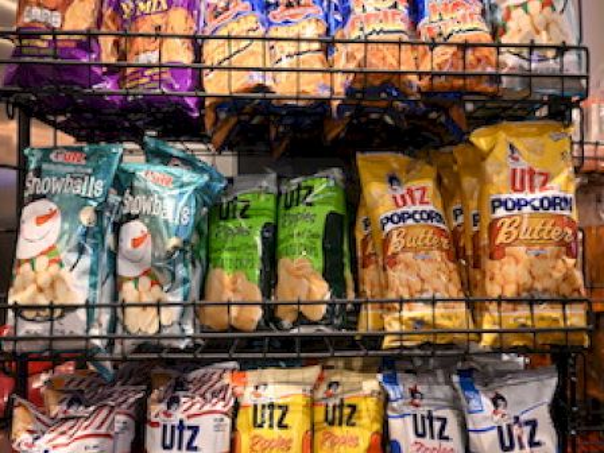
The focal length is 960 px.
* **width of the snack bag at [527, 232]:** 11.4 centimetres
* **the blue chip bag at [64, 247] tip-to-tip length:** 24.1 centimetres
* **the snack bag at [527, 232] longest visible dimension:** 26.4 centimetres
